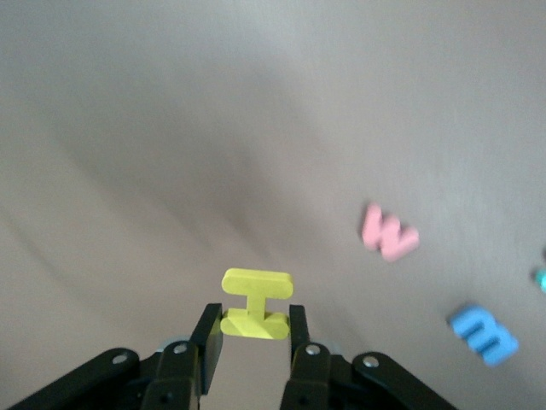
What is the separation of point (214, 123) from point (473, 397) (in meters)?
0.262

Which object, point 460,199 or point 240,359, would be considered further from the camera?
point 240,359

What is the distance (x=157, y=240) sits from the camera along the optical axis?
0.834 ft

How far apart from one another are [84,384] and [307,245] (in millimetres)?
158

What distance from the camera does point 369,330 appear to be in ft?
0.769

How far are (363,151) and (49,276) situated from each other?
0.276 meters

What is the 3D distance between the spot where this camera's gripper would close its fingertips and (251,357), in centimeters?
10.8

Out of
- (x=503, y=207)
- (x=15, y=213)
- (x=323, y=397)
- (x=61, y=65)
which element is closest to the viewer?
(x=323, y=397)

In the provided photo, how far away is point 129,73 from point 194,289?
166 millimetres

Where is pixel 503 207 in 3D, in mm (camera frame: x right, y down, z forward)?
(141, 0, 203)

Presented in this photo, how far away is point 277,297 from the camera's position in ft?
0.465

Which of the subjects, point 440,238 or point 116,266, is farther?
point 116,266

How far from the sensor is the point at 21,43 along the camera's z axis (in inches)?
9.68

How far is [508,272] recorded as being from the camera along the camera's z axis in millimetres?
209

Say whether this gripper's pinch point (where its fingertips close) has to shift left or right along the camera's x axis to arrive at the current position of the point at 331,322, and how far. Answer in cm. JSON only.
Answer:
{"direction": "right", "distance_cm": 5.1}

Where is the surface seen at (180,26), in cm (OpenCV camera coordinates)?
(-6.4, -12.2, 22.1)

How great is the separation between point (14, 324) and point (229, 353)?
20.5cm

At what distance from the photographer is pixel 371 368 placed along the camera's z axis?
0.345 ft

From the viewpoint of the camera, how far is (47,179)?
0.864 ft

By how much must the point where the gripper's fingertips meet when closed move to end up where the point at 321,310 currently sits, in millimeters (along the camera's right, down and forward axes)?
(43, 11, 75)

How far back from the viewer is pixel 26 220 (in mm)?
274

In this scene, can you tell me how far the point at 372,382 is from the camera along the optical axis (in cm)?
10.0

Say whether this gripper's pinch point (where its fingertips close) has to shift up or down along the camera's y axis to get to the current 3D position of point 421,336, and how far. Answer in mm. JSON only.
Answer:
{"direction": "down", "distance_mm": 26}

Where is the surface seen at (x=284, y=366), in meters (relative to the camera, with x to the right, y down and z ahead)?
(0.007, 0.121, 0.253)

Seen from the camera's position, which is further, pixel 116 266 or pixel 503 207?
pixel 116 266

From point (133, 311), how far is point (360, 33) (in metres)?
0.265

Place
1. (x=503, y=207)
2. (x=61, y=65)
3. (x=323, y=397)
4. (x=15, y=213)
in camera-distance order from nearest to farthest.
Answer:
(x=323, y=397)
(x=503, y=207)
(x=61, y=65)
(x=15, y=213)
